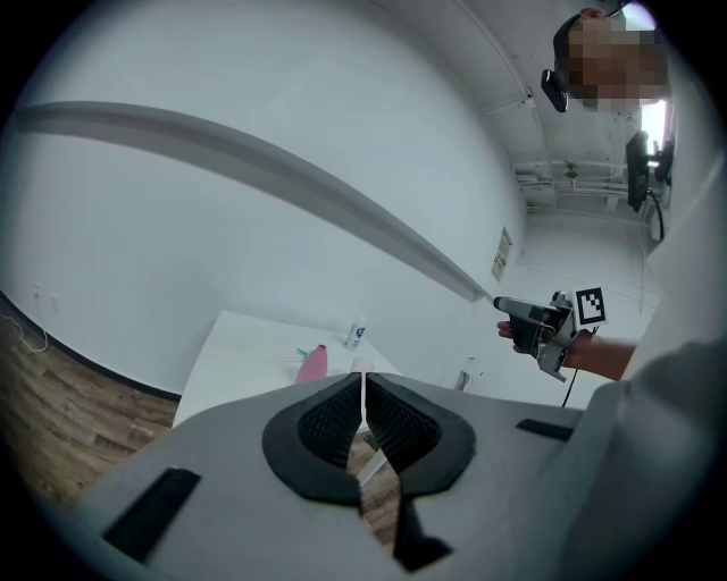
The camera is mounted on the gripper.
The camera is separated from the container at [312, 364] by 444mm.
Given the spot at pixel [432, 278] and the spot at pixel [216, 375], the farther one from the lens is the spot at pixel [432, 278].
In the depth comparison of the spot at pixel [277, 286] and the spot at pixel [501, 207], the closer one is the spot at pixel [277, 286].
